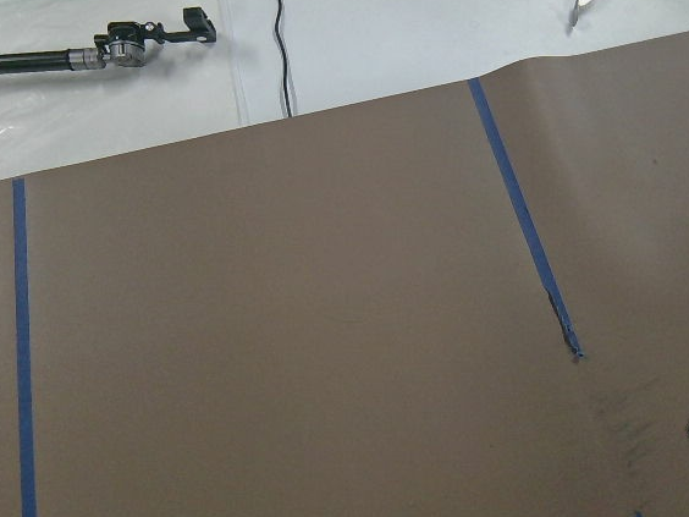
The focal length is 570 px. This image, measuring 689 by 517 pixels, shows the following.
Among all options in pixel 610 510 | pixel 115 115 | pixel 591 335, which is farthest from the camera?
pixel 115 115

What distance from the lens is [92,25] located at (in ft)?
2.174

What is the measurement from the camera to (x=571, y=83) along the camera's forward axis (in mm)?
494

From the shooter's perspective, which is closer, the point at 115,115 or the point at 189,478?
the point at 189,478

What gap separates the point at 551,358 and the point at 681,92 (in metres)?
0.267

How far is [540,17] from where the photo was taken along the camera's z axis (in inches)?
25.43

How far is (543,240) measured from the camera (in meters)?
0.449

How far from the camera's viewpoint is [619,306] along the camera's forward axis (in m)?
0.430

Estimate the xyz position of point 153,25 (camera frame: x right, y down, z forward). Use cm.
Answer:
(-20.8, -25.4, 61.2)

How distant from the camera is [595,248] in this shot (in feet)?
1.460

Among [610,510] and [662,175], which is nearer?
[610,510]

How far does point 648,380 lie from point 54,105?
639mm

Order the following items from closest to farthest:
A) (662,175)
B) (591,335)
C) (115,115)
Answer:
(591,335) → (662,175) → (115,115)

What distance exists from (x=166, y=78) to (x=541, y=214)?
0.434m

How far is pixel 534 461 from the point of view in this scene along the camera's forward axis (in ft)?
1.301

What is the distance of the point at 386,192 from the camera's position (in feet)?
1.533

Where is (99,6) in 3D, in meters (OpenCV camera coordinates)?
(-0.292, -0.300, 0.671)

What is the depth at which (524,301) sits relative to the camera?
17.06 inches

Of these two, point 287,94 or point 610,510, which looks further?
point 287,94

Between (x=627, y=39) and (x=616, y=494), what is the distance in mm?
492

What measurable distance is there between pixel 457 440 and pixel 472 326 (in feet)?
0.271

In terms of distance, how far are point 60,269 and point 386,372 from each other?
27.2 centimetres

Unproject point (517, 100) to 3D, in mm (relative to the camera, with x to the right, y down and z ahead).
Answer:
(150, -136, 490)
